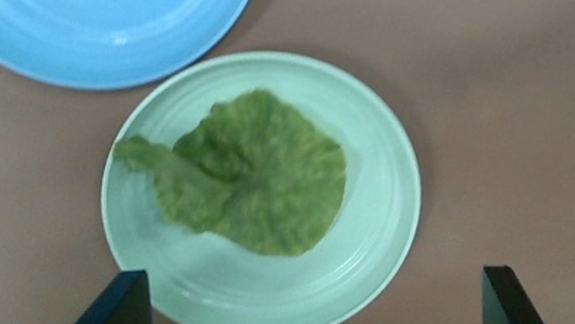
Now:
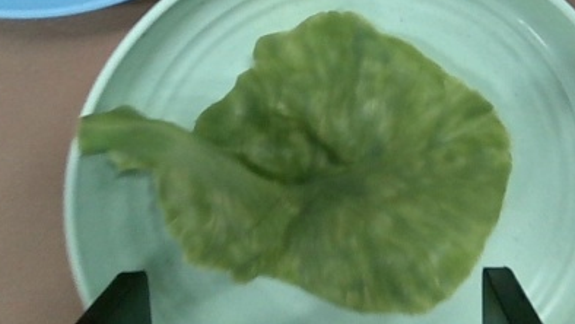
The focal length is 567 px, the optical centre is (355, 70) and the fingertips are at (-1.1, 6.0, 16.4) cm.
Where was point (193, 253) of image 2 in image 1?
[170, 216]
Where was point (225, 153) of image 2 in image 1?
[192, 163]
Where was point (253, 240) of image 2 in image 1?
[204, 210]
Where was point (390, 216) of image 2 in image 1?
[282, 201]
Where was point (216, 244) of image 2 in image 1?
[184, 211]
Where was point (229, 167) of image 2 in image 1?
[194, 171]
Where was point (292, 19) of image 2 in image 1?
[233, 91]
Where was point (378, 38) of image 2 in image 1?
[280, 104]
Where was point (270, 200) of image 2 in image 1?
[215, 190]
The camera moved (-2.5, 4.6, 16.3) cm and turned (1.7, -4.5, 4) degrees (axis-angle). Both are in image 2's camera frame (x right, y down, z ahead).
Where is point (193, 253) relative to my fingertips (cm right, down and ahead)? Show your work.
Same point in image 1: (170, 216)
Lens distortion: small
With the camera's turn undone = (170, 216) rotated by (-1.7, 4.5, -4) degrees = (228, 242)
Shift in x = 228 − 193 = 35 px
Pixels from centre = 228 − 355 = -127 px
Depth = (focal length × move right − pixels from centre × move ahead) ÷ shift = (567 × (-2.5) − (-127) × 16.3) ÷ 35 = (-1417.5 − (-2070.1)) ÷ 35 = 652.6 ÷ 35 = 18.6 cm
Right of the camera = (x − centre x) × depth ÷ focal length = (193 − 355) × 18.6 ÷ 567 = -5.3 cm
Down from the camera = (y − centre y) × depth ÷ focal length = (253 − 70) × 18.6 ÷ 567 = 6.0 cm
Offset = (right, down, depth) − fingertips = (-5.3, 6.0, 18.6) − (-1.1, 6.0, 16.4) = (-4.2, 0.0, 2.2) cm
If I closed now, would that point be between the fingertips? no
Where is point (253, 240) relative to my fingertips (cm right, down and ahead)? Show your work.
Same point in image 1: (204, 210)
Lens distortion: small
With the camera's turn undone = (204, 210) rotated by (-1.7, 4.5, -4) degrees = (260, 234)
Shift in x = 260 − 253 = 7 px, too small to triangulate
Depth ≈ 18.8 cm
Right of the camera = (x − centre x) × depth ÷ focal length = (253 − 355) × 18.8 ÷ 567 = -3.4 cm
Down from the camera = (y − centre y) × depth ÷ focal length = (240 − 70) × 18.8 ÷ 567 = 5.6 cm
Offset = (right, down, depth) − fingertips = (-3.4, 5.6, 18.8) − (-1.1, 6.0, 16.4) = (-2.3, -0.4, 2.4) cm
If I closed now, would that point be between the fingertips? no
